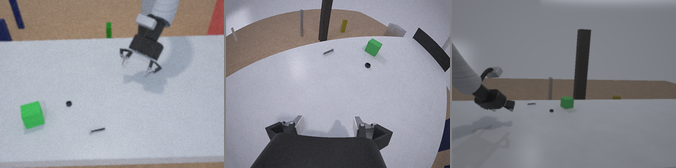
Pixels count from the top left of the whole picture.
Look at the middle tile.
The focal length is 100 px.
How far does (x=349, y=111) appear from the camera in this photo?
0.192 m

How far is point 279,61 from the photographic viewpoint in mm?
238

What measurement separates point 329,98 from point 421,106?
312 mm

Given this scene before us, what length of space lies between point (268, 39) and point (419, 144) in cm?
249.2

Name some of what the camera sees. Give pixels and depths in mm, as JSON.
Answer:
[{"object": "block", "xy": [373, 47], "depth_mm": 307}, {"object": "bolt", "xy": [327, 52], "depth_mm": 283}, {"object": "nut", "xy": [367, 64], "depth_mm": 288}]

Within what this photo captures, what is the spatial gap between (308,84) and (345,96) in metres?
0.090

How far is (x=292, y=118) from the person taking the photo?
0.531 feet

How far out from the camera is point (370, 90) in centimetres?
23.3

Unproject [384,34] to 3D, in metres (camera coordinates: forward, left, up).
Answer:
(1.967, -1.175, 1.254)

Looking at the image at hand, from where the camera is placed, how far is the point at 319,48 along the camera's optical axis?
0.297 metres

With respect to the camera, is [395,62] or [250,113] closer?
[250,113]

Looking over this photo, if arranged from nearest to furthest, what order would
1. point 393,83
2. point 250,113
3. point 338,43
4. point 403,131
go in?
1. point 250,113
2. point 403,131
3. point 393,83
4. point 338,43

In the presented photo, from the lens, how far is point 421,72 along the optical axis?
36.8 cm

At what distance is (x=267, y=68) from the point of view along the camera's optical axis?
0.707 ft

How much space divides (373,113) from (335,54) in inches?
8.20

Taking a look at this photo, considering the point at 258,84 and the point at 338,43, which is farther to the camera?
the point at 338,43

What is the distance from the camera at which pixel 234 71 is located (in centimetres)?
92.9

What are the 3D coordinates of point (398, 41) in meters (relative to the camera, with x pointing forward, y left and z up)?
(0.542, -0.442, 0.308)
